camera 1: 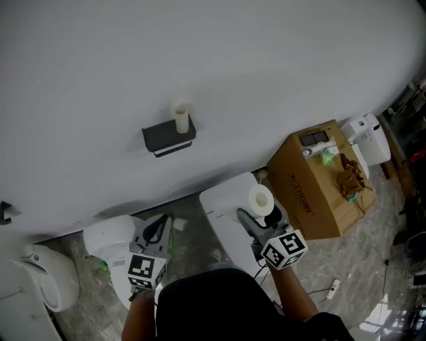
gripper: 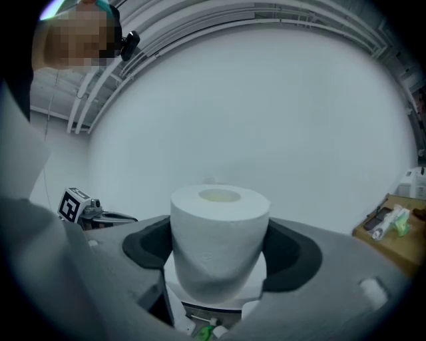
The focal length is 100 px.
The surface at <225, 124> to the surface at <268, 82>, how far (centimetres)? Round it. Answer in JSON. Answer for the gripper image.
{"result_cm": 38}
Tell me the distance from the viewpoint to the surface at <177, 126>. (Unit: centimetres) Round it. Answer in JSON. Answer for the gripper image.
{"result_cm": 54}
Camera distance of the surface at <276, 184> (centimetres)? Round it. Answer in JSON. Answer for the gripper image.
{"result_cm": 40}
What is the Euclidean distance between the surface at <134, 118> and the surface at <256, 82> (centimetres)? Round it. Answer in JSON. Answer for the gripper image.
{"result_cm": 92}
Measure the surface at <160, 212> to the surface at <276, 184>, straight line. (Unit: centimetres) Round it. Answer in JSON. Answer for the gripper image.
{"result_cm": 65}
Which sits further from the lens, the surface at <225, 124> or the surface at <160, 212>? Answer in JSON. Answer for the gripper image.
{"result": "surface at <160, 212>"}
